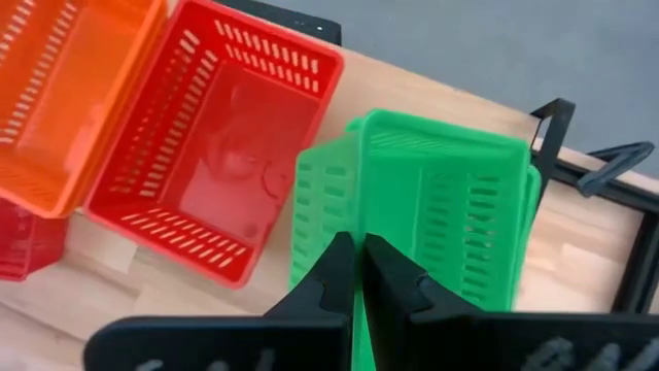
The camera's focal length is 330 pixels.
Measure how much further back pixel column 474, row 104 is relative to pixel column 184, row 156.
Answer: by 9.3 cm
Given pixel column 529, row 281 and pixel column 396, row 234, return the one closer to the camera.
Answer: It's pixel column 396, row 234.
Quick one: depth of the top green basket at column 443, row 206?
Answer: It's roughly 20.4 cm from the lens.
